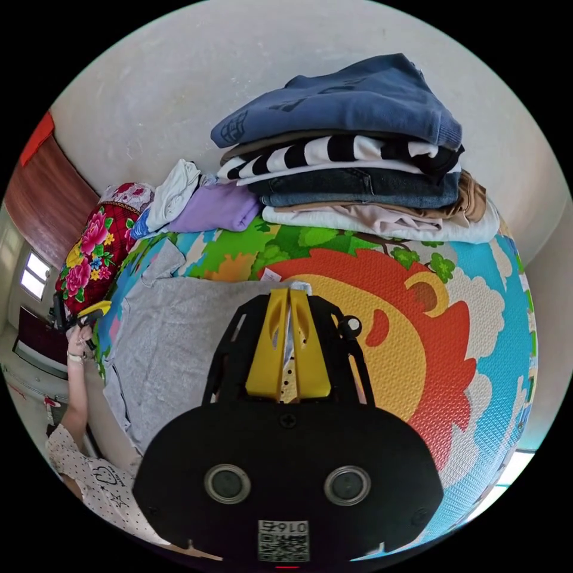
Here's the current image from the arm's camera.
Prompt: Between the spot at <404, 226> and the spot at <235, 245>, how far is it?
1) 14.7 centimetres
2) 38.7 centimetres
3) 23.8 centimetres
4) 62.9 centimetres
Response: 2)

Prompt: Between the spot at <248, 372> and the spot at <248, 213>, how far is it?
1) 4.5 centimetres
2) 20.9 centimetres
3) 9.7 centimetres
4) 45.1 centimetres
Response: 4)

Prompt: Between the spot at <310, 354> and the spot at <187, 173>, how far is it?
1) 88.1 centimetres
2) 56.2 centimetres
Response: 1)

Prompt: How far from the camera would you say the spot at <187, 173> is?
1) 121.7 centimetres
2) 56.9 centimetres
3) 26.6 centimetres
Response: 2)

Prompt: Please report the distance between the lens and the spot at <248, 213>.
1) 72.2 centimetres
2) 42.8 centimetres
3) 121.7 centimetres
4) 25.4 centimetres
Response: 2)

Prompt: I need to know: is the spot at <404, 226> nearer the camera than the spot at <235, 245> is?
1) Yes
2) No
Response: 1)

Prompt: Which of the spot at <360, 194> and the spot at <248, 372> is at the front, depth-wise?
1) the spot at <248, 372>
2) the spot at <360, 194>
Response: 1)

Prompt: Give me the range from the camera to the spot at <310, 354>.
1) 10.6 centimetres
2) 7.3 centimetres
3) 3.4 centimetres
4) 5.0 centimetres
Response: 2)

